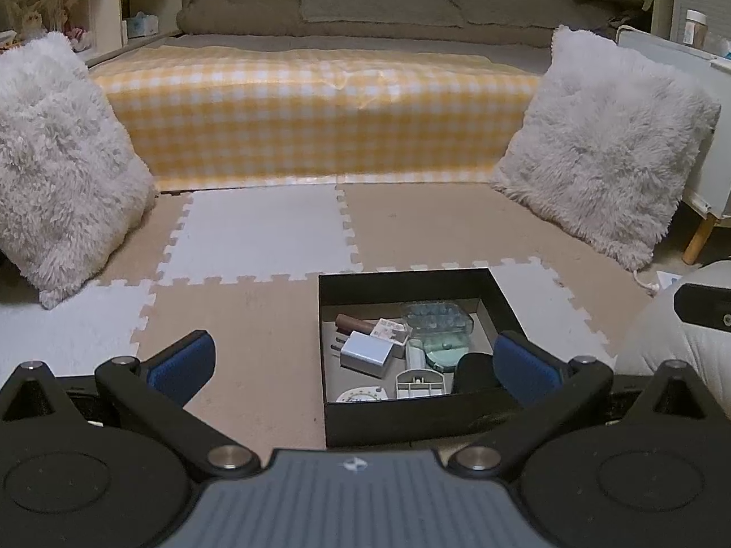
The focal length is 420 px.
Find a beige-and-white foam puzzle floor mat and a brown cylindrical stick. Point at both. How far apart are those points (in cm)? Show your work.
Beige-and-white foam puzzle floor mat: pixel (254, 231), depth: about 66.9 cm
Brown cylindrical stick: pixel (355, 324), depth: about 46.3 cm
Gap across the image: about 19.4 cm
Depth gap = 66.9 - 46.3 = 20.6 cm
Straight-line distance = sqrt(gap across the image^2 + depth gap^2) = sqrt(19.4^2 + 20.6^2) = 28.3 cm
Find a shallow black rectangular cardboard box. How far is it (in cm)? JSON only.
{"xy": [412, 420], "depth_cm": 33.3}
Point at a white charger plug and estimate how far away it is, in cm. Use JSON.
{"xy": [367, 352], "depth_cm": 42.0}
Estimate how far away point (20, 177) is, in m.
0.42
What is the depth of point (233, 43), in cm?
148.9
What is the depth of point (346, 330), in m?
0.47
